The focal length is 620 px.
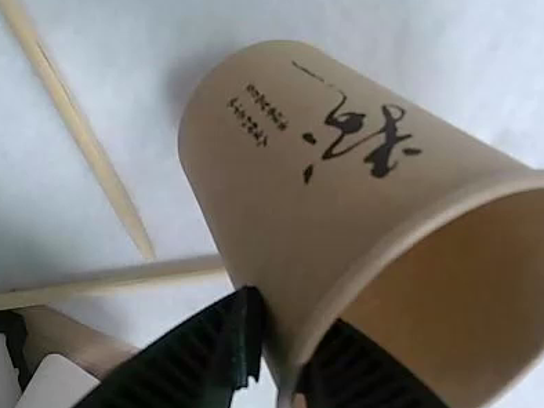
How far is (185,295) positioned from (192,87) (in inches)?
2.69

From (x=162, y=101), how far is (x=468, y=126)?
9.1cm

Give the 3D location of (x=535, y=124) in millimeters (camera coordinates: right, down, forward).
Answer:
(79, -24, 184)

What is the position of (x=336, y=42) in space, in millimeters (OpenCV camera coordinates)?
(18, -46, 179)

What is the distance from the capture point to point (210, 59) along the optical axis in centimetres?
18.2

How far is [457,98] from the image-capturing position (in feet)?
0.599

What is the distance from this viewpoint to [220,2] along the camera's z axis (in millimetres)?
177

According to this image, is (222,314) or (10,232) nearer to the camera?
(222,314)

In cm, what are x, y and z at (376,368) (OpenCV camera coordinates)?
(1.8, 2.9, 10.7)

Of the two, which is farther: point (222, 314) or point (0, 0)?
point (0, 0)

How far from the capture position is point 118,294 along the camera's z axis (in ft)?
0.682

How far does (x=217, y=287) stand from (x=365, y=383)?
107mm

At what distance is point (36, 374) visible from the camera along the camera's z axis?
20.8 cm

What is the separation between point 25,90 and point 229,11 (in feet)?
0.209

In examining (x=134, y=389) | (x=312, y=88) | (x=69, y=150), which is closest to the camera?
(x=134, y=389)

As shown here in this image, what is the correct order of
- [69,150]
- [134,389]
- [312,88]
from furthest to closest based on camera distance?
[69,150], [312,88], [134,389]

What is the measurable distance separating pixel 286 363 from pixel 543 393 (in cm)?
14.4

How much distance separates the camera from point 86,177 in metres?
0.195

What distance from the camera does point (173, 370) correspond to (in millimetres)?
106

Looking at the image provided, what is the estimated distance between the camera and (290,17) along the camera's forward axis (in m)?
0.177

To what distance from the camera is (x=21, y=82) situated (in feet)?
0.611

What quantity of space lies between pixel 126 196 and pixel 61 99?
33 millimetres
